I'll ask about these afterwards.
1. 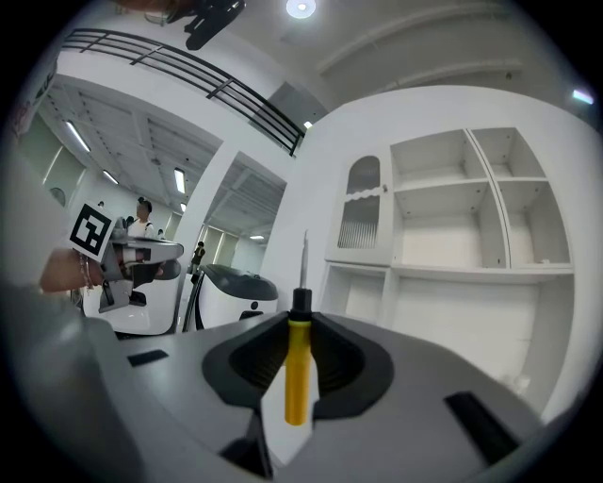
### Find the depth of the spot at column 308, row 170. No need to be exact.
Approximately 5 ft.

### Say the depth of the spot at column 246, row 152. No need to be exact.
Close to 5 ft.

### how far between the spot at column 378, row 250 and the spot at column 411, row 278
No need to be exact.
approx 1 ft

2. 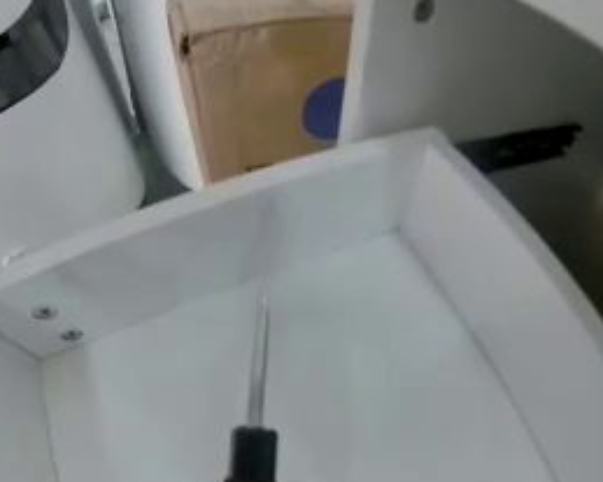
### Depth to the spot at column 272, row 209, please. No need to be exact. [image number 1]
Estimated at 12 ft.

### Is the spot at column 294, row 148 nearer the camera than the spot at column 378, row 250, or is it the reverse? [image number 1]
The spot at column 378, row 250, by the look of it.

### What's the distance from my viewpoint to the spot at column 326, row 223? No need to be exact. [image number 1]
Roughly 4 ft.

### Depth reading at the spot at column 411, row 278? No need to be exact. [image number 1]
The depth is 2 ft.

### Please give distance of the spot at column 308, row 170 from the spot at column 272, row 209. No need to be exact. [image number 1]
~7 ft

